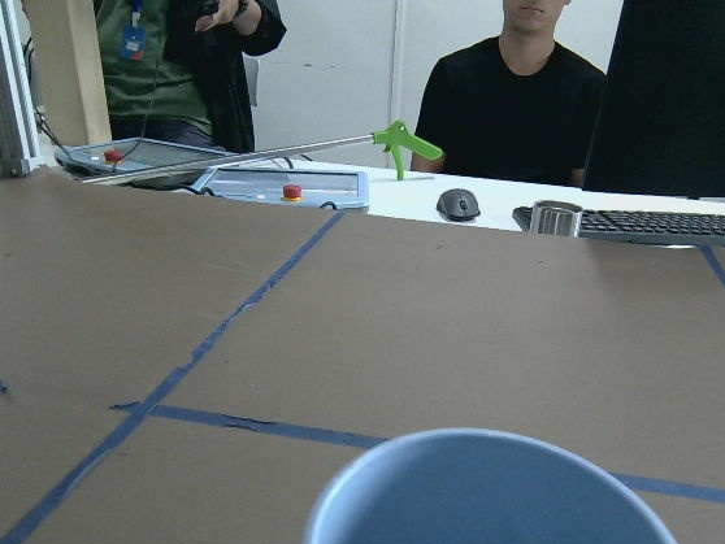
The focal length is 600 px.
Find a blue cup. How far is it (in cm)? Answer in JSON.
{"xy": [448, 525], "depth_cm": 16.2}
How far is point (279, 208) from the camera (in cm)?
68.3
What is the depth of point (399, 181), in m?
1.26
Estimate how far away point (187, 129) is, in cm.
157.3
